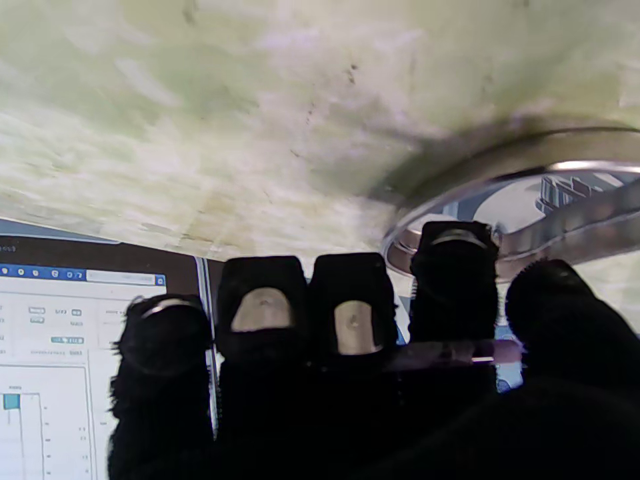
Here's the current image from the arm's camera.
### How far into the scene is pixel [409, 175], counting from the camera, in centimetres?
Close to 18.3 centimetres.

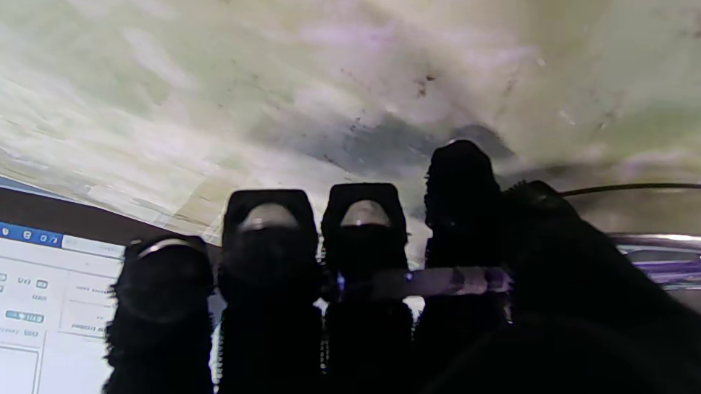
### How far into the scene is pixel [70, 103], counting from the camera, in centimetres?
Close to 16.1 centimetres.

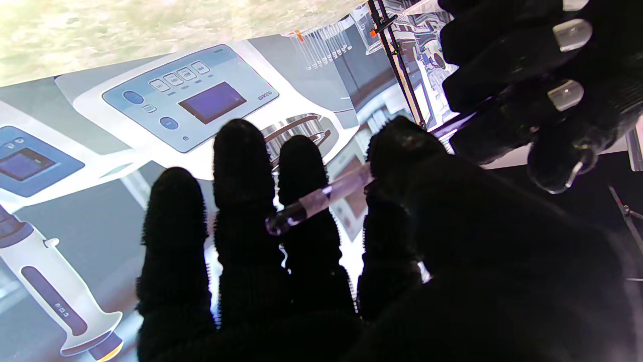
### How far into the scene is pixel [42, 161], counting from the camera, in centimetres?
Close to 39.4 centimetres.

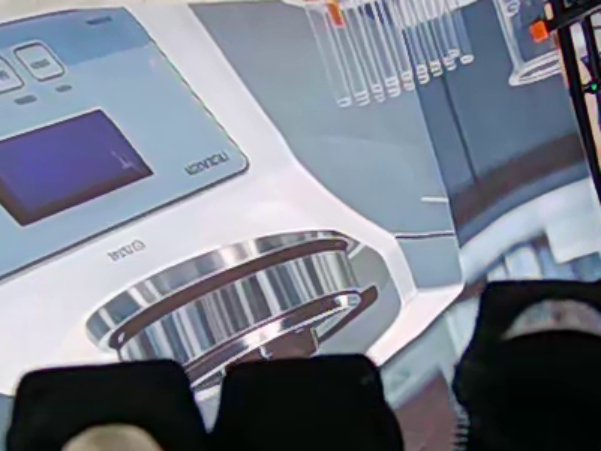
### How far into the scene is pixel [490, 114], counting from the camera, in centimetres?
Close to 115.4 centimetres.

